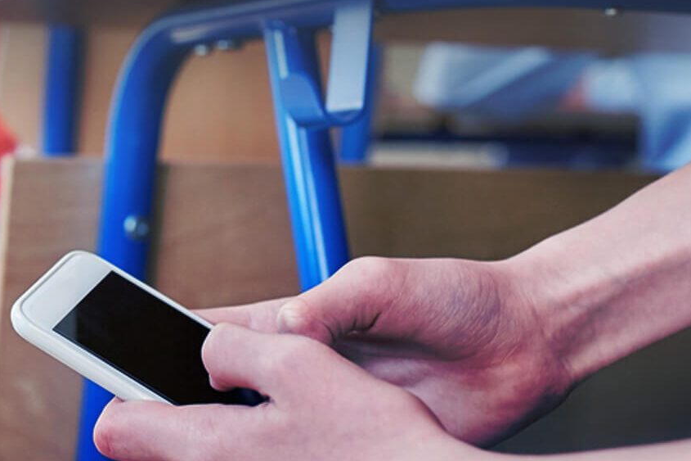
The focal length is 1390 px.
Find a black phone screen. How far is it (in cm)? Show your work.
Location: (146, 342)
Opposite edges: (82, 300), (256, 404)
Size in the image = √((256 − 82)² + (404 − 300)²) = 203 px
Actual size ≈ 7.7 cm
Distance from the camera = focal length × actual size ÷ size in the image = 1390 × 7.7 ÷ 203 = 52.7 cm
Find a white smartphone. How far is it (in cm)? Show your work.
Location: (119, 333)
Opposite edges: (32, 286), (258, 402)
Size in the image = √((258 − 32)² + (402 − 286)²) = 254 px
Actual size ≈ 9.7 cm
Distance from the camera = focal length × actual size ÷ size in the image = 1390 × 9.7 ÷ 254 = 53.1 cm
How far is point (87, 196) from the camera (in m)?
0.690
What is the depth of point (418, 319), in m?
0.544
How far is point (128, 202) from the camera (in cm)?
68.7
